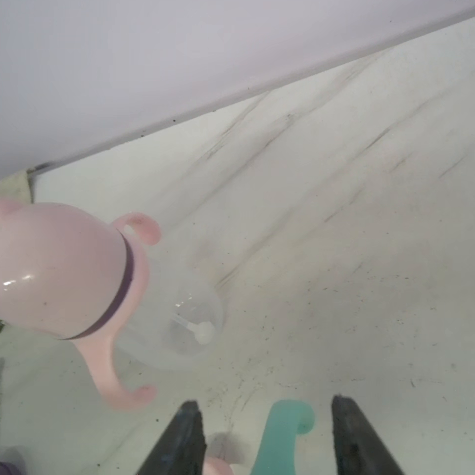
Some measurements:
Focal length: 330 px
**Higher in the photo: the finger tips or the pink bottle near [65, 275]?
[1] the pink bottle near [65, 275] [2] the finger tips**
[1] the pink bottle near [65, 275]

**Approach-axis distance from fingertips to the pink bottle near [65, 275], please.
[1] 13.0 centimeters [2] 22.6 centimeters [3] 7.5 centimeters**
[3] 7.5 centimeters

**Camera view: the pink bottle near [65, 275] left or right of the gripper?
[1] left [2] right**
[1] left

